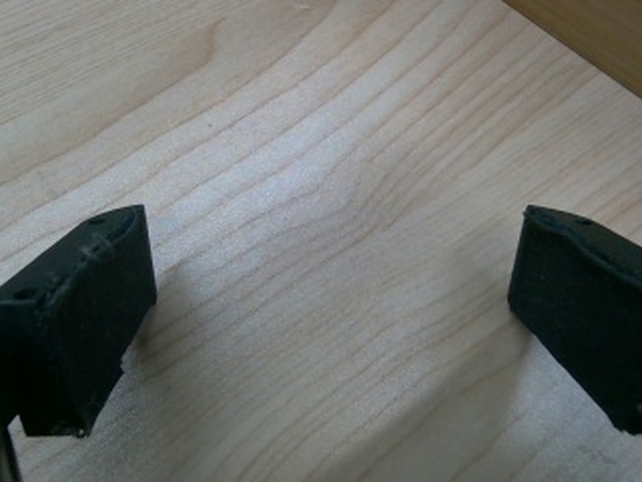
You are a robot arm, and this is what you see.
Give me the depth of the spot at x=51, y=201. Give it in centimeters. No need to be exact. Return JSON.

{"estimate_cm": 10}

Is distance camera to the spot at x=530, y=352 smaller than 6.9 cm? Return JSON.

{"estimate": false}

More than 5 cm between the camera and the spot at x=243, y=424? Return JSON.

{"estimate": true}

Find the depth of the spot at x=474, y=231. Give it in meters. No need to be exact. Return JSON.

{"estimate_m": 0.11}

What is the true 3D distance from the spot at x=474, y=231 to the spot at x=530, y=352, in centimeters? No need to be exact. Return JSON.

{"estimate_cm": 3}

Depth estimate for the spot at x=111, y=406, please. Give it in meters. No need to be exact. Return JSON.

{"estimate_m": 0.09}

